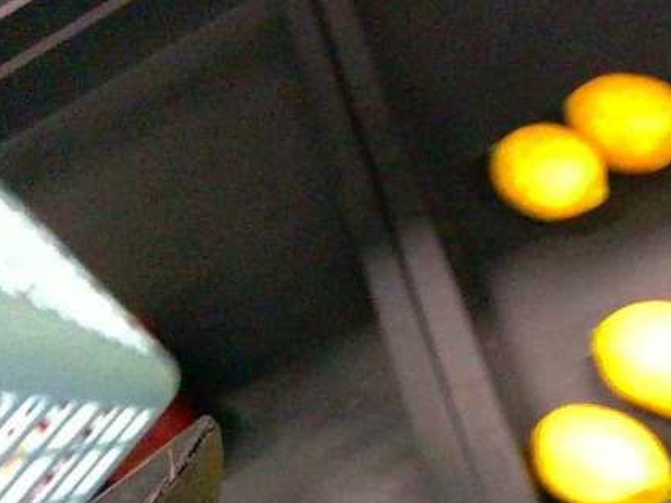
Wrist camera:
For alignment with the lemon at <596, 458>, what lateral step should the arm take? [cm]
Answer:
7.5 cm right or so.
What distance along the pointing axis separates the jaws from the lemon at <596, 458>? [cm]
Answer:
It's 16.4 cm.
